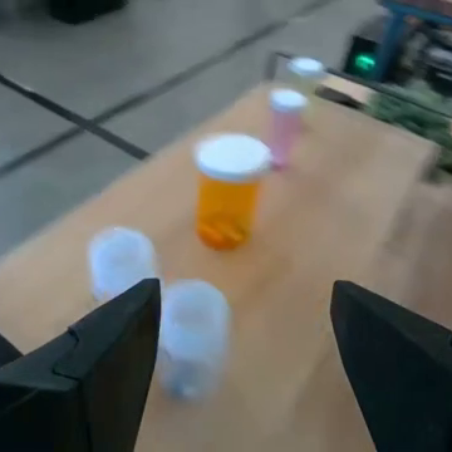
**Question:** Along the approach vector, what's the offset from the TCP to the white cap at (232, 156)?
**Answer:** 15.3 centimetres

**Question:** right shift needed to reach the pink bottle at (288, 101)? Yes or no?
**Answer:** Yes

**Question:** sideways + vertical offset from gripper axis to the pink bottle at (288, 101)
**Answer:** 4.5 centimetres to the right, 4.2 centimetres up

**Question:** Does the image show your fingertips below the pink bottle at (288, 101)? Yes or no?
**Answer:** Yes

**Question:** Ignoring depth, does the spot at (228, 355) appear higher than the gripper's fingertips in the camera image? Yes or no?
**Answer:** No

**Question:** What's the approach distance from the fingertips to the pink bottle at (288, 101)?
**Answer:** 24.0 centimetres

